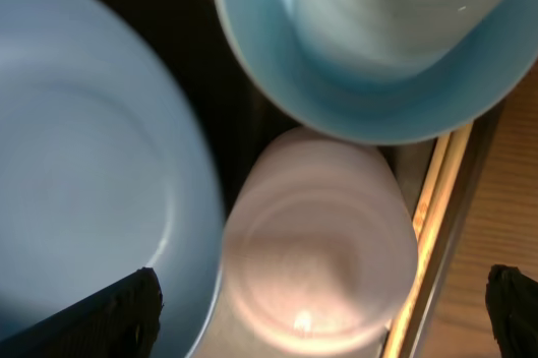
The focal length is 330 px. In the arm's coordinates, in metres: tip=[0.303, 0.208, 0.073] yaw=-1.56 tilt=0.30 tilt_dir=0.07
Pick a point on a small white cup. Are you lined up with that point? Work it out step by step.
Small white cup: pixel (319, 238)
Where the gripper would land: (315, 295)
Error right in the image ≈ 0.001 m
Error up in the image ≈ 0.018 m
Image right, in the arm's axes = (cos(yaw), sin(yaw)) = (cos(-1.56), sin(-1.56)) = (0.011, -1.000)
Image up, in the arm's axes = (-sin(yaw), cos(yaw)) = (1.000, 0.011)
Move = error right × image right + error up × image up = 0.001 × (0.011, -1.000) + 0.018 × (1.000, 0.011) = (0.018, -0.001) m
Target = tip + move = (0.303, 0.208) + (0.018, -0.001) = (0.321, 0.207) m
Distance to move = √(0.018² + (-0.001)²) = 0.018 m
Lined up (within 0.02 m)? 0.018 < 0.02, so yes
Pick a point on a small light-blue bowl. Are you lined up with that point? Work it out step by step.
Small light-blue bowl: pixel (385, 114)
Where the gripper would land: (315, 295)
Error right in the image ≈ 0.029 m
Error up in the image ≈ 0.055 m
Image right, in the arm's axes = (cos(yaw), sin(yaw)) = (cos(-1.56), sin(-1.56)) = (0.011, -1.000)
Image up, in the arm's axes = (-sin(yaw), cos(yaw)) = (1.000, 0.011)
Move = error right × image right + error up × image up = 0.029 × (0.011, -1.000) + 0.055 × (1.000, 0.011) = (0.055, -0.028) m
Target = tip + move = (0.303, 0.208) + (0.055, -0.028) = (0.358, 0.180) m
Distance to move = √(0.055² + (-0.028)²) = 0.062 m
Lined up (within 0.02 m)? 0.062 ≥ 0.02, so no
